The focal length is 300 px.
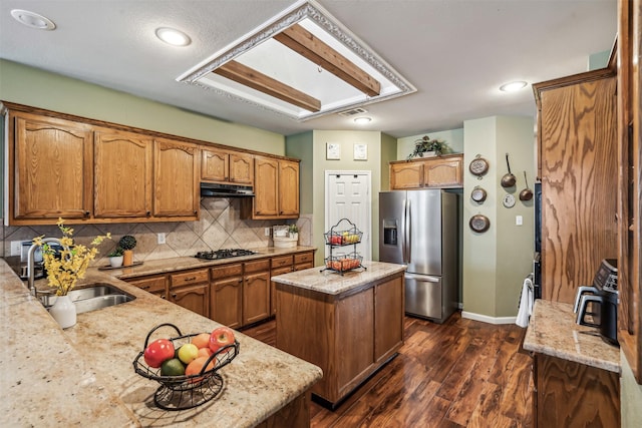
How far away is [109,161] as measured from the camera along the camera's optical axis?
2.74 meters

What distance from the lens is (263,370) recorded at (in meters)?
1.03

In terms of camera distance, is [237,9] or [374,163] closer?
[237,9]

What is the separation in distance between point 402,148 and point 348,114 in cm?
166

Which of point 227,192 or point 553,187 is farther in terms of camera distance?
point 227,192

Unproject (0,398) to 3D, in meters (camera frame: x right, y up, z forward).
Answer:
(-0.65, -0.38, 0.62)

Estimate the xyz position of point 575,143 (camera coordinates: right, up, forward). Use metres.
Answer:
(1.48, 0.41, 1.76)

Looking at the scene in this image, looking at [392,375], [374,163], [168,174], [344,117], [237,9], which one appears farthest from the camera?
[374,163]

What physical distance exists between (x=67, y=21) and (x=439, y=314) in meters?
4.37

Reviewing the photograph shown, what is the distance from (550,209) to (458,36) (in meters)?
1.30

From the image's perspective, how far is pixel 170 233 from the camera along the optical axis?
3.47m

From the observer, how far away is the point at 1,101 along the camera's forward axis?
2207mm

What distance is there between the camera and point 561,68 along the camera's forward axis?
253 centimetres

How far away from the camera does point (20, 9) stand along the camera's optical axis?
1782 mm

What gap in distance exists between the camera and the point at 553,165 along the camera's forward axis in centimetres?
182

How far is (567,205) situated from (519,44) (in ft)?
4.09

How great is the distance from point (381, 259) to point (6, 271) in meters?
3.67

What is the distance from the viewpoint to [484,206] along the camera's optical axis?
3.88m

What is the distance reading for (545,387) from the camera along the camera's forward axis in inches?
51.8

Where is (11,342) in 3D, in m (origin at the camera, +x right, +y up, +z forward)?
(-0.92, -0.38, 0.90)

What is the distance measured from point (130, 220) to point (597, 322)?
11.4 ft

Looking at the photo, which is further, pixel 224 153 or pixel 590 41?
pixel 224 153

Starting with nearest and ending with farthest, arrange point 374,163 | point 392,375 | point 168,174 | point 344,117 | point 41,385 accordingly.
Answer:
1. point 41,385
2. point 392,375
3. point 168,174
4. point 344,117
5. point 374,163
